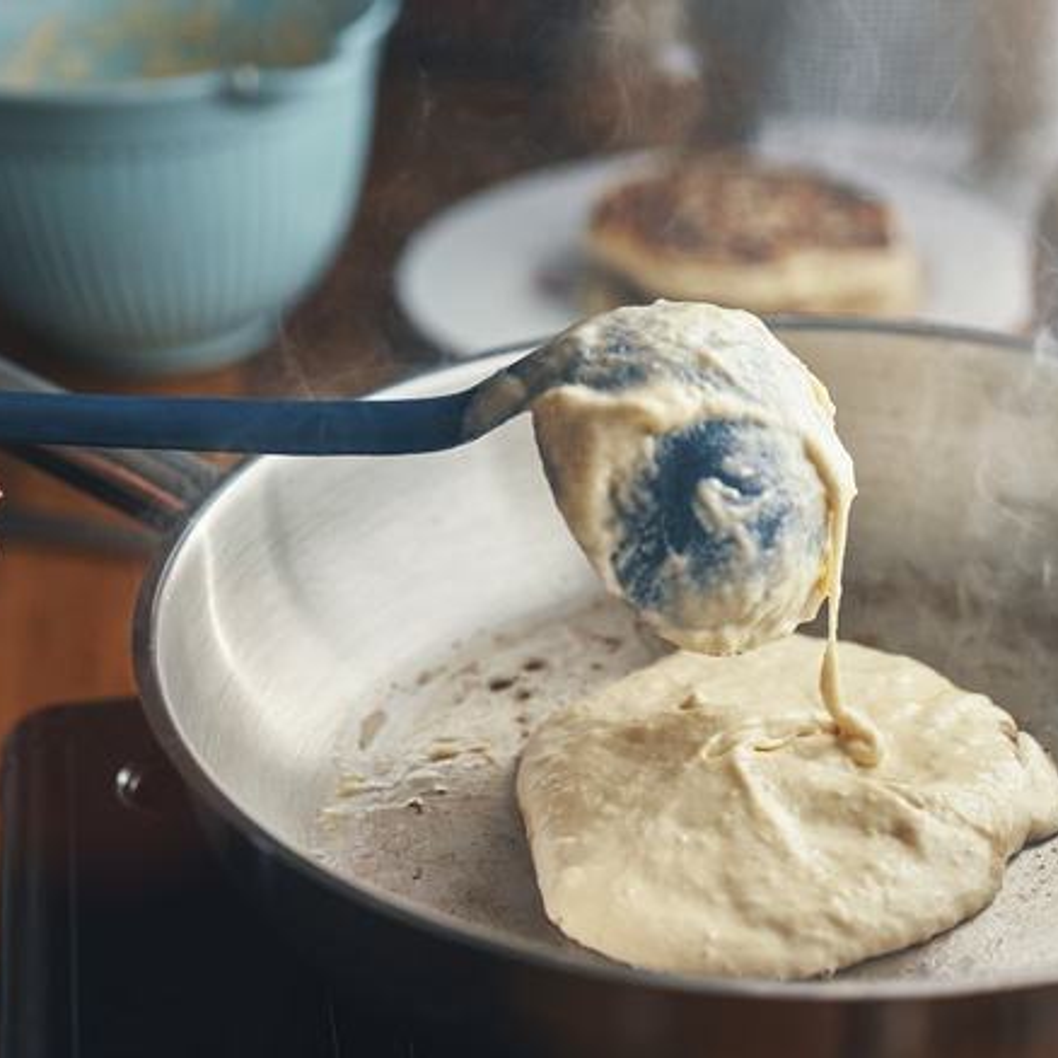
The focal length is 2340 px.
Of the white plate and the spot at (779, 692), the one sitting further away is the white plate.
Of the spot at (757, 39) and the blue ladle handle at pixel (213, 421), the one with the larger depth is the spot at (757, 39).
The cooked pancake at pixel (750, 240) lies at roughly 899 mm from the camera.
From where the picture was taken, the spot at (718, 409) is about 529 mm away.
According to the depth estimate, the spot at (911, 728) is 597 mm from the camera.
